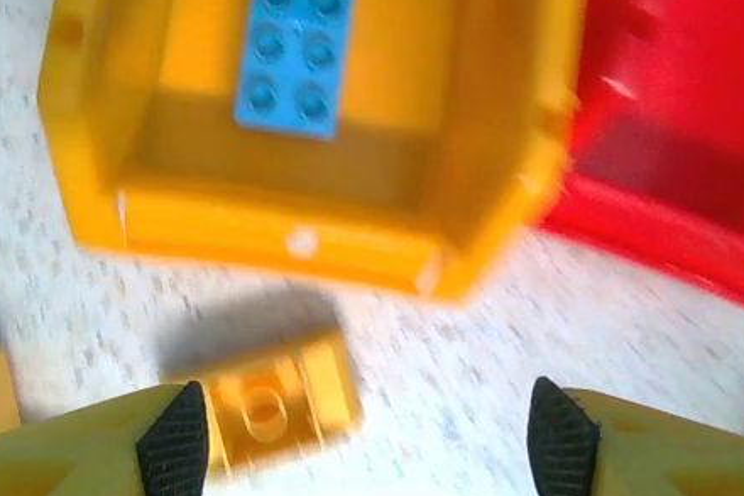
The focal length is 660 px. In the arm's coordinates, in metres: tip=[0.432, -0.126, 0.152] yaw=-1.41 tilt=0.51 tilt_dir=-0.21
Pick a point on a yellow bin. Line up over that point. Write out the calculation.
Yellow bin: at (311, 227)
Where the gripper would land: (295, 276)
Offset right in the picture ≈ 0.001 m
Offset up in the picture ≈ 0.020 m
Picture right, in the arm's axes = (cos(yaw), sin(yaw)) = (cos(-1.41), sin(-1.41)) = (0.160, -0.987)
Picture up, in the arm's axes = (-sin(yaw), cos(yaw)) = (0.987, 0.160)
Move = offset right · picture right + offset up · picture up = 0.001 · (0.160, -0.987) + 0.020 · (0.987, 0.160) = (0.020, 0.002) m
Goal = tip + move = (0.432, -0.126) + (0.020, 0.002) = (0.452, -0.124) m
Distance to move = √(0.020² + 0.002²) = 0.02010 m
Lined up before the move (within 0.02 m)? 0.02010 ≥ 0.02, so no
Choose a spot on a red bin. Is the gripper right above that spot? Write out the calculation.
Red bin: at (734, 27)
Where the gripper would land: (295, 276)
Offset right in the picture ≈ 0.167 m
Offset up in the picture ≈ 0.092 m
Picture right, in the arm's axes = (cos(yaw), sin(yaw)) = (cos(-1.41), sin(-1.41)) = (0.160, -0.987)
Picture up, in the arm's axes = (-sin(yaw), cos(yaw)) = (0.987, 0.160)
Move = offset right · picture right + offset up · picture up = 0.167 · (0.160, -0.987) + 0.092 · (0.987, 0.160) = (0.118, -0.150) m
Goal = tip + move = (0.432, -0.126) + (0.118, -0.150) = (0.550, -0.276) m
Distance to move = √(0.118² + (-0.150)²) = 0.191 m
Lined up (within 0.02 m)? 0.191 ≥ 0.02, so no
